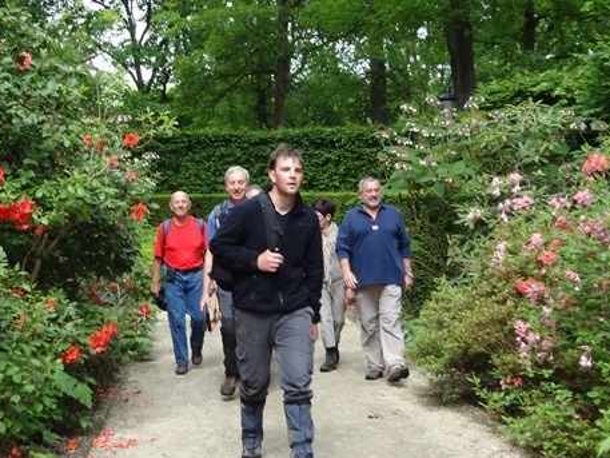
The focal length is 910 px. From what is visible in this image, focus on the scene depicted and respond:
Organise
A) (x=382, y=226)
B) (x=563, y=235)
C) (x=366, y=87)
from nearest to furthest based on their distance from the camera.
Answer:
(x=563, y=235)
(x=382, y=226)
(x=366, y=87)

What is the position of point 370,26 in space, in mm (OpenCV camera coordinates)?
(1767, -5489, 24792)

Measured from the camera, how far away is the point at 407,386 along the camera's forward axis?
8040 millimetres

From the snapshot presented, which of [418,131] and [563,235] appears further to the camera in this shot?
[418,131]

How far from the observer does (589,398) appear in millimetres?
5871

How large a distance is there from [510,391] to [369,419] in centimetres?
106

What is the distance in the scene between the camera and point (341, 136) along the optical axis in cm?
2729

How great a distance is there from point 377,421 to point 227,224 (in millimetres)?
2185

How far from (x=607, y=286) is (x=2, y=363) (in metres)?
3.61

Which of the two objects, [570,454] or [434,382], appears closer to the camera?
[570,454]

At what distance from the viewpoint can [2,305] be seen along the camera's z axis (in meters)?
5.06

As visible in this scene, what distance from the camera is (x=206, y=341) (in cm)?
1096

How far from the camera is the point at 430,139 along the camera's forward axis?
11.3 meters

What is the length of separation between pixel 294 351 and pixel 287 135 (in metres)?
22.7

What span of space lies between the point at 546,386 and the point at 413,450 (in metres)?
0.96

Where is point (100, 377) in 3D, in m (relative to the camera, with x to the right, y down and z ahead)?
(-1.77, 1.28, 7.86)

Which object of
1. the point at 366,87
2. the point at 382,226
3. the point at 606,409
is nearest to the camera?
the point at 606,409

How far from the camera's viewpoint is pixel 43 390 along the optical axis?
4922 mm

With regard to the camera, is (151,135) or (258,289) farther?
(151,135)

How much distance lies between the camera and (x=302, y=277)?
558 centimetres

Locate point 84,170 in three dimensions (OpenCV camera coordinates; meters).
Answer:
(-1.61, -0.43, 6.66)

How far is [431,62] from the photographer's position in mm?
30259

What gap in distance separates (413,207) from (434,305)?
317 centimetres
